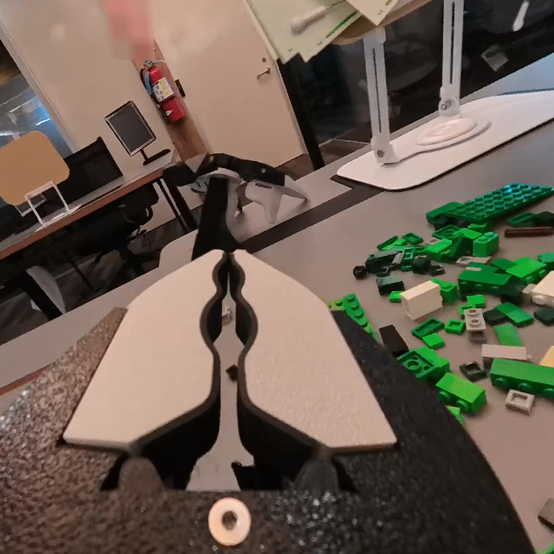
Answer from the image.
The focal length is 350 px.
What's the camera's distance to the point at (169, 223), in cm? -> 378.8 centimetres.
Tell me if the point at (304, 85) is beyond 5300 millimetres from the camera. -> No.
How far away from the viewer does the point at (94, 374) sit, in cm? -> 7.1 centimetres.
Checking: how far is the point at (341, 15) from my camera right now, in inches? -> 11.5 inches.
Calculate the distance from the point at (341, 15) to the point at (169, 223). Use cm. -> 374.7 centimetres.
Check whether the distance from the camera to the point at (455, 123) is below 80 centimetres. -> Yes.
